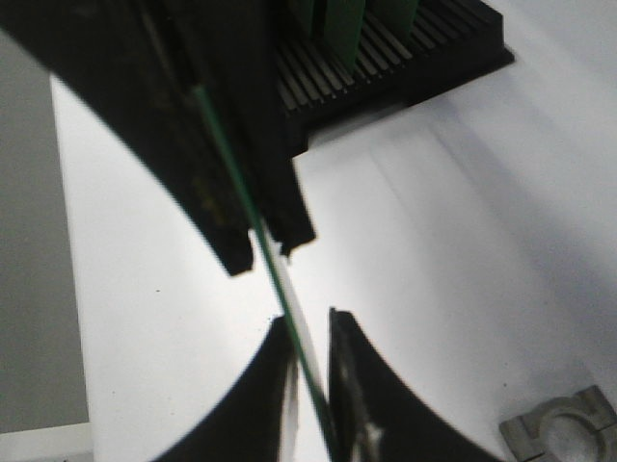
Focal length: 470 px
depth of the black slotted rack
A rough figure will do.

35 centimeters

